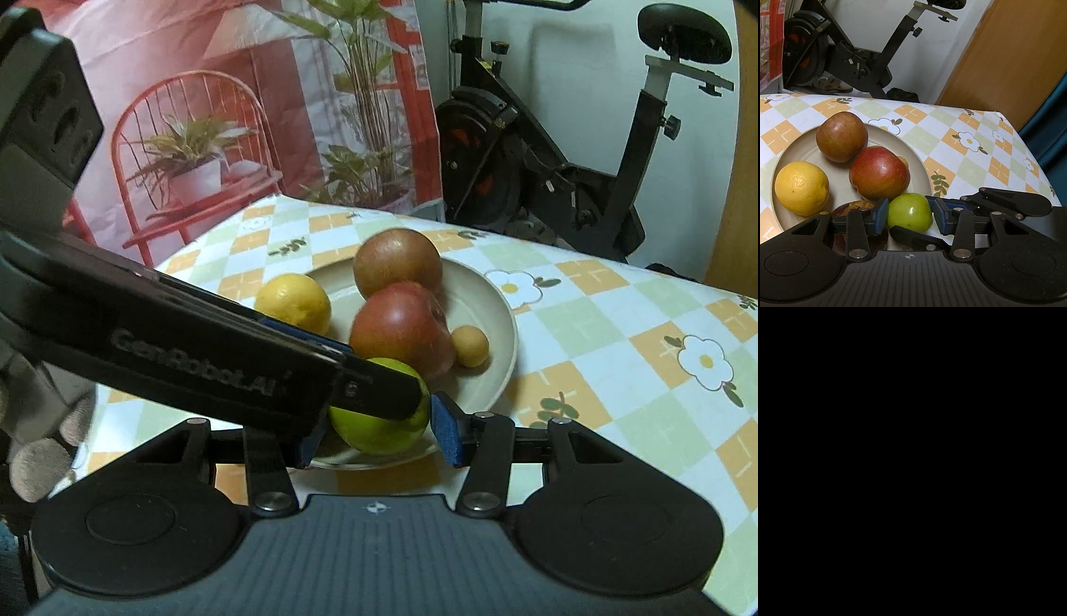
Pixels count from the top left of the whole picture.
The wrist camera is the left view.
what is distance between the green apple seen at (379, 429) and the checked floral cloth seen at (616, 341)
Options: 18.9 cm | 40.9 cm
18.9 cm
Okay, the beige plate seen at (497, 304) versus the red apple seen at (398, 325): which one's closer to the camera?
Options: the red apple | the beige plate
the red apple
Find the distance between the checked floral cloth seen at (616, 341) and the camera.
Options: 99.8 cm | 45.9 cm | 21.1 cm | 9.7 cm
21.1 cm
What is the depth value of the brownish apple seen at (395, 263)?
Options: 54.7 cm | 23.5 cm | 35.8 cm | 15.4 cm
23.5 cm
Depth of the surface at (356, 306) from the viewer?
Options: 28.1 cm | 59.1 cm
28.1 cm
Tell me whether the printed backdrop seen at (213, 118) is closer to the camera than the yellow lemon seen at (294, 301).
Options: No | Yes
No
